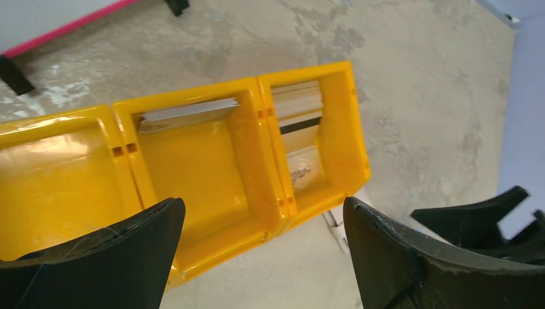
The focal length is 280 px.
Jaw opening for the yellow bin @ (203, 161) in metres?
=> 0.117 metres.
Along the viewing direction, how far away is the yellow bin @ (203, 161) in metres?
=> 0.308 metres.
